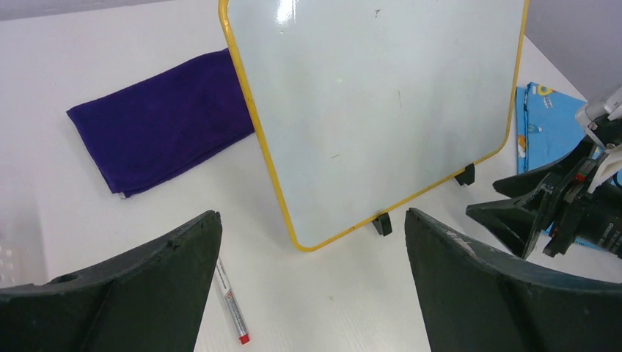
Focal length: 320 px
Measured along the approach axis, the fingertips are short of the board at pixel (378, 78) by 194 mm.
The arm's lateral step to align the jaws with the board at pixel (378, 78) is 66 mm to the right.
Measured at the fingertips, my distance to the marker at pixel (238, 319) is 246 mm.
